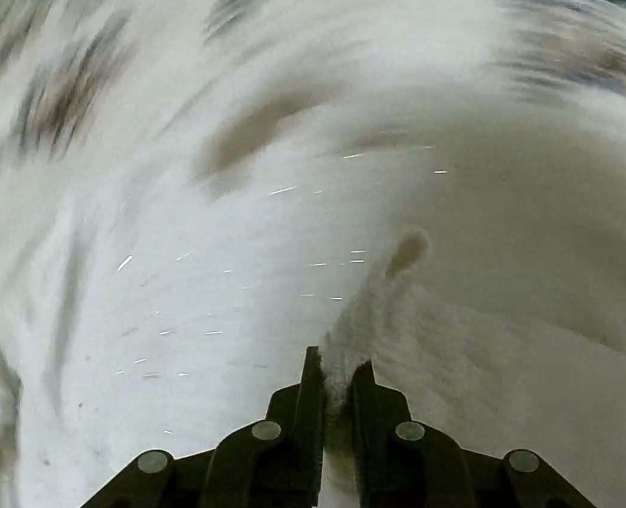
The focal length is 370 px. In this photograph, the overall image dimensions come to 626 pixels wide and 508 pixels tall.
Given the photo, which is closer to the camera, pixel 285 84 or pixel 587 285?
pixel 587 285

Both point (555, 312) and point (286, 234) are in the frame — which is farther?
point (286, 234)

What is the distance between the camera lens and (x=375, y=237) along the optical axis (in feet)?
0.446

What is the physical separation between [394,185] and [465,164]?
3.1 centimetres

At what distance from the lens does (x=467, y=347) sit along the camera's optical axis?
0.369 feet

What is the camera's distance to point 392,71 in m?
0.159

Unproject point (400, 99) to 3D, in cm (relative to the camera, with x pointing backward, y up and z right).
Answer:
(-15.4, 7.0, 3.9)

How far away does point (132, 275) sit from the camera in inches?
6.10

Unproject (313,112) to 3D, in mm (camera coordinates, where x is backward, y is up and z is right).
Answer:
(-160, 64, 0)

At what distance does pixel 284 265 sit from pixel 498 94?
125 millimetres

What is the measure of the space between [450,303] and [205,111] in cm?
14.7

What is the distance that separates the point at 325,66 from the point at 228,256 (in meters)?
0.103

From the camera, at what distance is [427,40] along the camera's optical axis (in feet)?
0.527

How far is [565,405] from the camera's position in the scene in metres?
0.097

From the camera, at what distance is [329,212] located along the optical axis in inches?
5.78

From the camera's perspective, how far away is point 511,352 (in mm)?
109

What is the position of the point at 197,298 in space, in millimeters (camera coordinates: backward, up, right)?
(-148, -18, -48)

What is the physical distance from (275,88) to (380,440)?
0.519 feet

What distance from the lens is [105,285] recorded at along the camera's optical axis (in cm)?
15.5

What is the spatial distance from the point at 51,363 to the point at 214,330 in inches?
3.79
